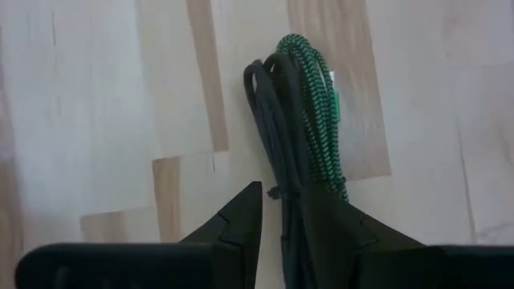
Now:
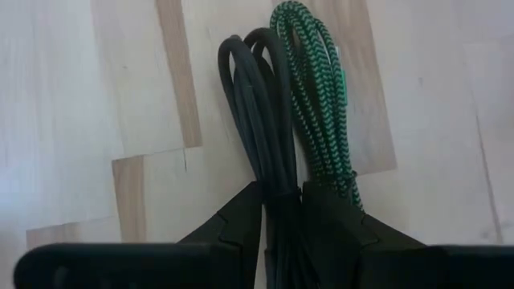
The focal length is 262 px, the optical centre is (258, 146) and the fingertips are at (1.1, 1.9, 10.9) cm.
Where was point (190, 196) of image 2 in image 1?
[217, 192]
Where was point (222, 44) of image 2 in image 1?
[247, 68]
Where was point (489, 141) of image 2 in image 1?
[468, 156]
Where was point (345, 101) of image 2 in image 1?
[338, 119]
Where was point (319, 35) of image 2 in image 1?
[317, 64]
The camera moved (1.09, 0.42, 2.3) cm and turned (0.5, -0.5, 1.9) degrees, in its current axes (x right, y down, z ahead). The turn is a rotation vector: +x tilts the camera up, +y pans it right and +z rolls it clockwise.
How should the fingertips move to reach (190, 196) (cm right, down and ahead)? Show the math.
In image 1: (217, 192)
Lens distortion: small
With the camera's turn undone = (217, 192) rotated by (-0.5, 0.5, -1.9) degrees = (221, 196)
Parallax in x = 221 − 190 = 31 px
Pixels from centre = 221 − 258 = -37 px
Depth = (focal length × move right − pixels from centre × move ahead) / parallax = (262 × 1.09 − (-37) × 2.3) / 31 = (285.58 − (-85.1)) / 31 = 370.68 / 31 = 12.0 cm
Right of the camera = (x − centre x) × depth / focal length = (190 − 258) × 12.0 / 262 = -3.1 cm
Down from the camera = (y − centre y) × depth / focal length = (196 − 146) × 12.0 / 262 = 2.3 cm
From the fingertips = (right, down, depth) − fingertips = (-3.1, 2.3, 12.0) − (1.1, 1.9, 10.9) = (-4.2, 0.4, 1.1) cm
Would the fingertips close on that exact spot? maybe
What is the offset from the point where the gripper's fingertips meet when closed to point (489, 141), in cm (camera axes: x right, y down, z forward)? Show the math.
In image 1: (468, 156)
Lens distortion: small
With the camera's turn undone = (468, 156) rotated by (-0.5, 0.5, -1.9) degrees = (472, 151)
Parallax in x = 472 − 489 = -17 px
Pixels from centre = 472 − 258 = 214 px
Depth = (focal length × move right − pixels from centre × move ahead) / parallax = (262 × 1.09 − 214 × 2.3) / (-17) = (285.58 − 492.2) / (-17) = -206.62 / (-17) = 12.2 cm
Right of the camera = (x − centre x) × depth / focal length = (489 − 258) × 12.2 / 262 = 10.8 cm
Down from the camera = (y − centre y) × depth / focal length = (141 − 146) × 12.2 / 262 = -0.2 cm
From the fingertips = (right, down, depth) − fingertips = (10.8, -0.2, 12.2) − (1.1, 1.9, 10.9) = (9.7, -2.1, 1.3) cm
Would the fingertips close on that exact spot? no
